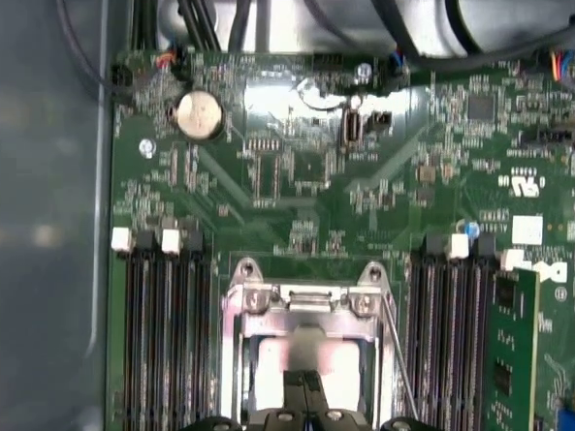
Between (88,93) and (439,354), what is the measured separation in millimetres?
185

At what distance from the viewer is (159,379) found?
167 mm

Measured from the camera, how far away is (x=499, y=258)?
0.519 feet

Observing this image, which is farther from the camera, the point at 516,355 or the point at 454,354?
the point at 454,354

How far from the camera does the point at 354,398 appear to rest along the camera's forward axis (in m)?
0.160

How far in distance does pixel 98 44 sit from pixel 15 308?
11.1 centimetres

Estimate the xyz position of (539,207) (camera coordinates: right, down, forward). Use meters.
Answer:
(0.110, -0.003, 0.168)

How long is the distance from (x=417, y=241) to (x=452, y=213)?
0.77 inches

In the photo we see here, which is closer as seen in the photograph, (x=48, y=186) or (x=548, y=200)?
(x=48, y=186)

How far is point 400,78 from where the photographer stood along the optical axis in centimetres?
16.2

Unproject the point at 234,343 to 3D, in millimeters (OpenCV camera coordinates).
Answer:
(-23, 56, 166)

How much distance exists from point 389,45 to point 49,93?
145mm

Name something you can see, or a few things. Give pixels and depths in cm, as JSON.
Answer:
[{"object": "round coin battery", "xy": [198, 114], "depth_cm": 16.4}, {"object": "cpu cover", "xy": [303, 302], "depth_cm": 16.3}]

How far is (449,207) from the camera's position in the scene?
169 mm

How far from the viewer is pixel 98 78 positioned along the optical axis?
0.478 ft

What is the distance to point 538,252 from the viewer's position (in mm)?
168

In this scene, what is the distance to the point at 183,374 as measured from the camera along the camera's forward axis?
16.7 centimetres

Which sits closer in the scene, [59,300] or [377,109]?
[59,300]
